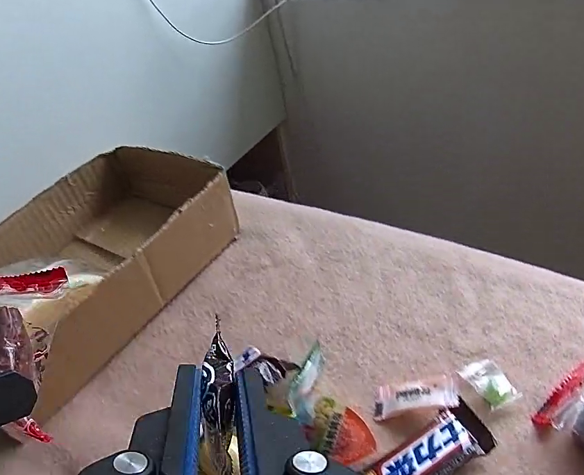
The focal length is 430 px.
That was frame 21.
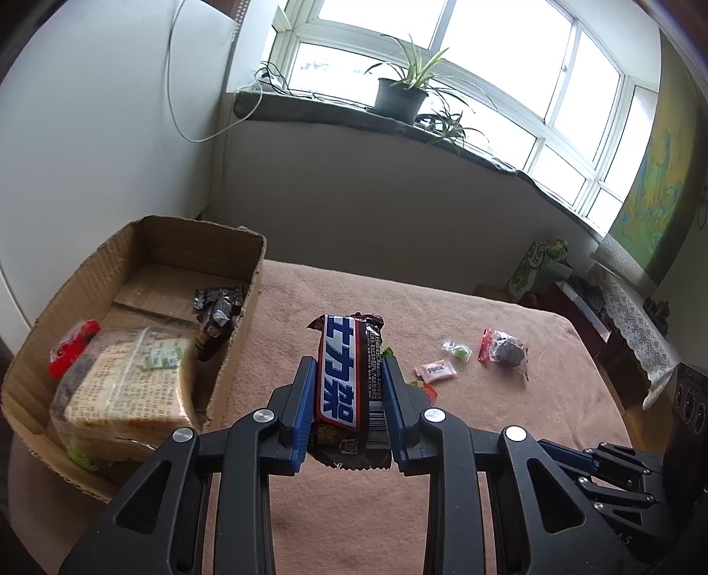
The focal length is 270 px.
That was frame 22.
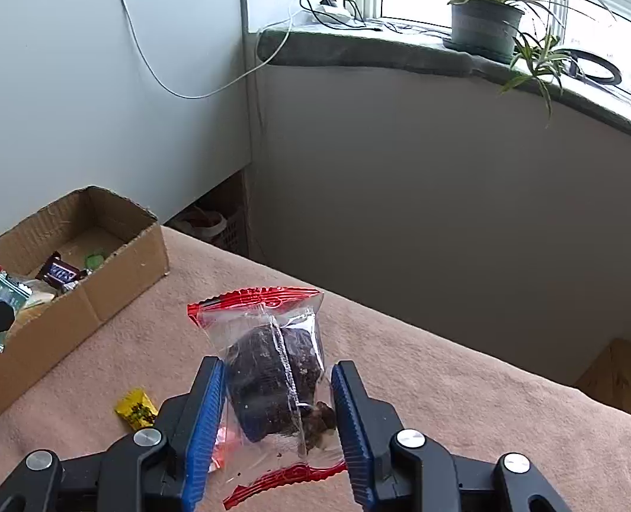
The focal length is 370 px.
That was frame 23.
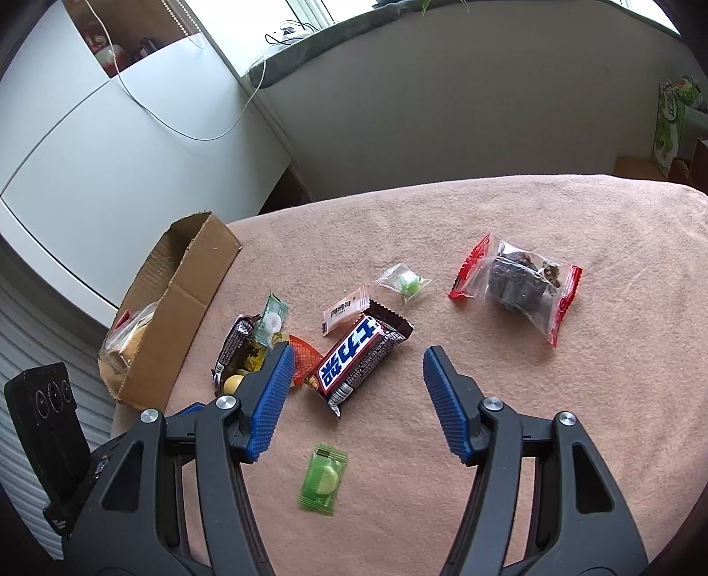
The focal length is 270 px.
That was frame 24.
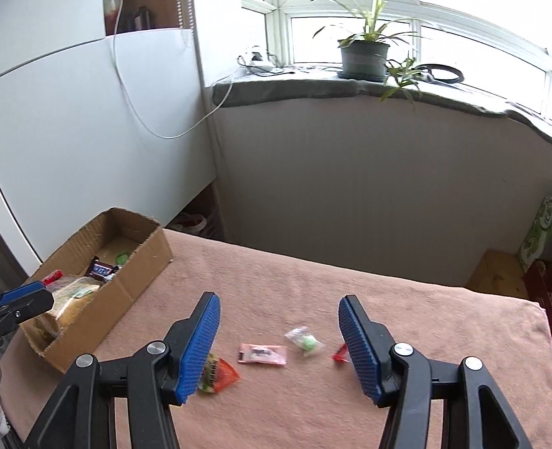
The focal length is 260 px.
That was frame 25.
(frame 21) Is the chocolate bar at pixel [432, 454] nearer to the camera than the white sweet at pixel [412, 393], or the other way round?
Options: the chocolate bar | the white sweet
the chocolate bar
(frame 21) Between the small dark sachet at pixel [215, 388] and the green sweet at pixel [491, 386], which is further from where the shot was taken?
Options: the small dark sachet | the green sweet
the green sweet
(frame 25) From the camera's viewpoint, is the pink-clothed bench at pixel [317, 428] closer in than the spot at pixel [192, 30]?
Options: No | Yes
Yes
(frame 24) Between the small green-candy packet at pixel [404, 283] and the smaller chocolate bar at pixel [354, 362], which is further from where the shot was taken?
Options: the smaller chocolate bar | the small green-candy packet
the small green-candy packet
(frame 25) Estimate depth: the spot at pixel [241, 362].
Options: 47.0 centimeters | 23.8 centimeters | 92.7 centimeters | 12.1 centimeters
23.8 centimeters
